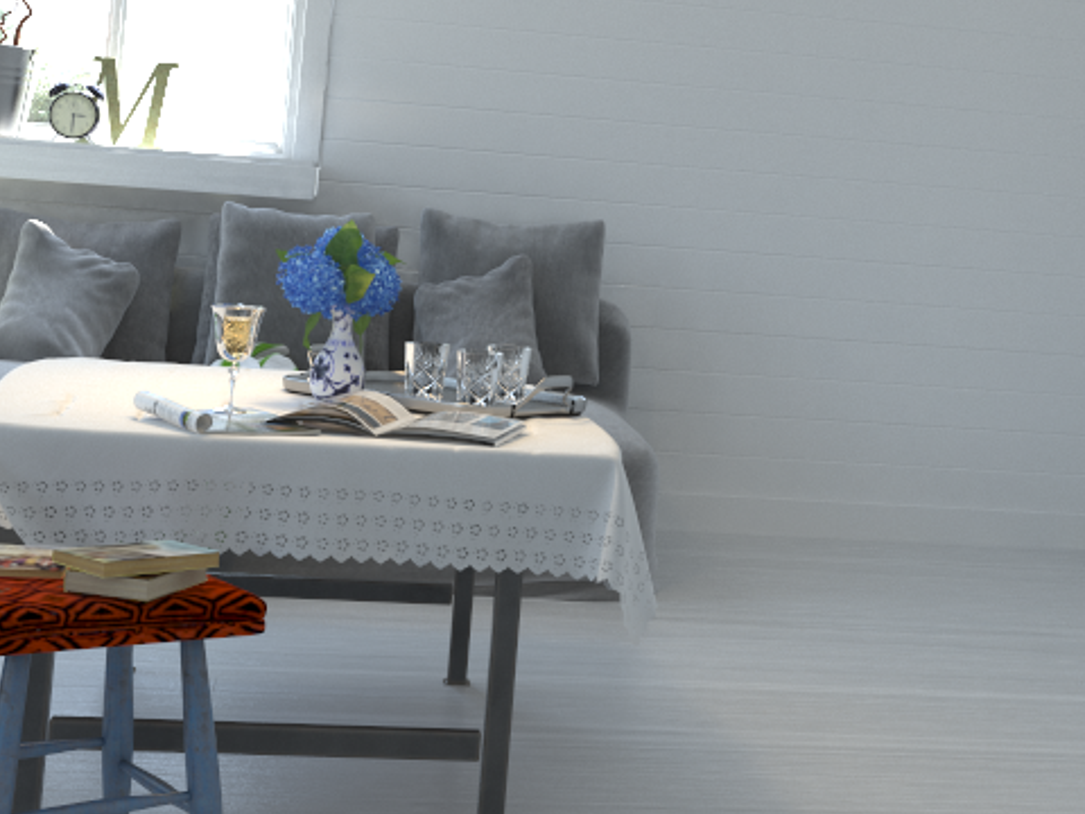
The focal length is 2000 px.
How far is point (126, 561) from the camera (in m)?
2.84
